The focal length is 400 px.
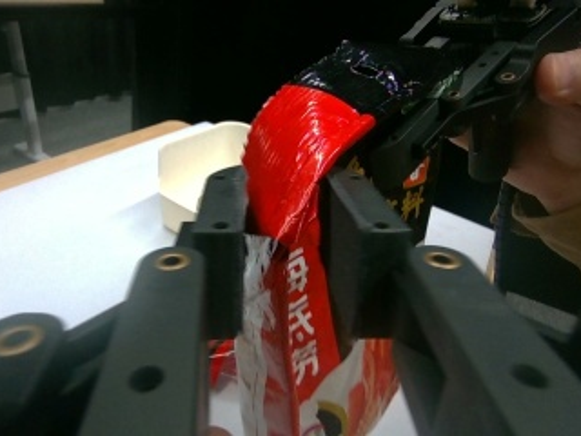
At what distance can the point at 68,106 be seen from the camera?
229.2 cm

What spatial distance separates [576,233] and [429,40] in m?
0.17

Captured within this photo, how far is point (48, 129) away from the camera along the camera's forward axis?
6.633 ft

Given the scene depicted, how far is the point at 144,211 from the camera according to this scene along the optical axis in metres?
0.45

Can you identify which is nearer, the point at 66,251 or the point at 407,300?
the point at 407,300

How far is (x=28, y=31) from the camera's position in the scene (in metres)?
1.91

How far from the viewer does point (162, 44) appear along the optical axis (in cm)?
142.8

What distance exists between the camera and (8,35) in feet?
4.64

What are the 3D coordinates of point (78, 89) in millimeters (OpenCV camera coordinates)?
(-1290, -781, 2291)

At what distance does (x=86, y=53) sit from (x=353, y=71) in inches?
101.73

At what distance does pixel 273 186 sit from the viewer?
11.1 cm

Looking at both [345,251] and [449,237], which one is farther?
[449,237]

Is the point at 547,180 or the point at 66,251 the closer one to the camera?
the point at 547,180

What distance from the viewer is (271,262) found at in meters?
0.10

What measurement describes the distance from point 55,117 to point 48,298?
89.43 inches

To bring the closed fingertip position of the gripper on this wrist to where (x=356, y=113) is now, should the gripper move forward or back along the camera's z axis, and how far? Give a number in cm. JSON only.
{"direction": "forward", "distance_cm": 2.9}

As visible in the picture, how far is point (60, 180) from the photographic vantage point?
1.565 feet

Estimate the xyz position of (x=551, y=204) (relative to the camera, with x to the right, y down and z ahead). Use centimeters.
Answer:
(17.5, -0.9, 28.1)

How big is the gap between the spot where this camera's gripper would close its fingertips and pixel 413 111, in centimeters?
9.5

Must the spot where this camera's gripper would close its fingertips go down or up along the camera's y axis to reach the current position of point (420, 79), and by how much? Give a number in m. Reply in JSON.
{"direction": "up", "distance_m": 0.052}

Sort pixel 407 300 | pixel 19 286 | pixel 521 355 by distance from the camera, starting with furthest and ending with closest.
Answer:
pixel 19 286 → pixel 407 300 → pixel 521 355

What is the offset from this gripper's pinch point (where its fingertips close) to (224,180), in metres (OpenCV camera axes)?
(-0.014, -0.006, -0.001)

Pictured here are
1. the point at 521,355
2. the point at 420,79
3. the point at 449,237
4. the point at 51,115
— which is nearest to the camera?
the point at 521,355

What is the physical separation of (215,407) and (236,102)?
1352mm

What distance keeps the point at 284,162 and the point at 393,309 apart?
52 mm

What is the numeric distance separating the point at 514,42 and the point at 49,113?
2.58m

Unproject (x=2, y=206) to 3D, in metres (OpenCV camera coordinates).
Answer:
(-0.322, -0.013, 0.412)
